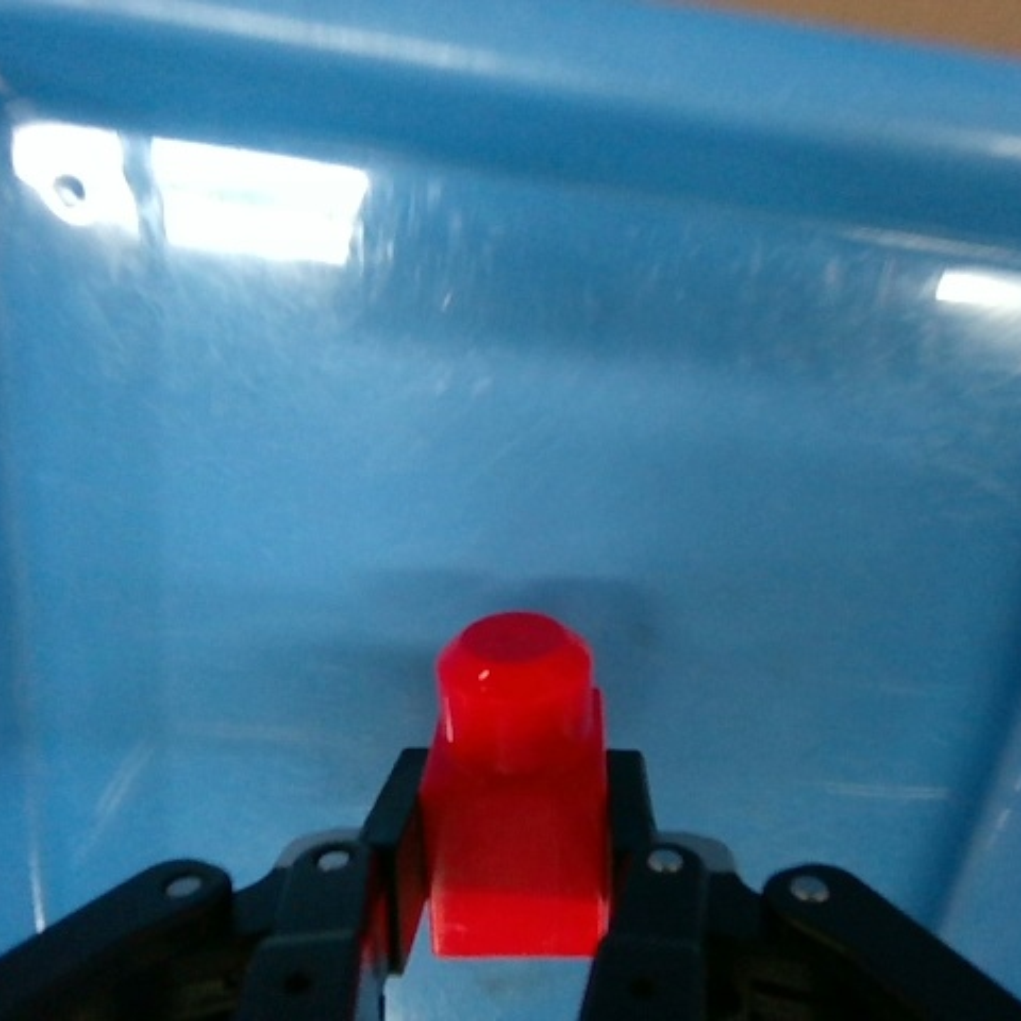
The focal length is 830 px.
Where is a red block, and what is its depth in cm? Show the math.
Position in the image: (513, 785)
Edges: (507, 613), (520, 955)
Span in the image = sqrt((520 - 507)**2 + (955 - 613)**2) = 342 px
True span ~ 5.6 cm
Distance = focal length * true span / span in the image = 830 * 5.6 / 342 = 13.6 cm
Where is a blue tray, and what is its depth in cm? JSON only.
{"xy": [792, 360], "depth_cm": 15.5}
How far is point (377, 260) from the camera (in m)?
0.15
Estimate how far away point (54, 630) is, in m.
0.17
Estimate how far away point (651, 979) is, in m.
0.09
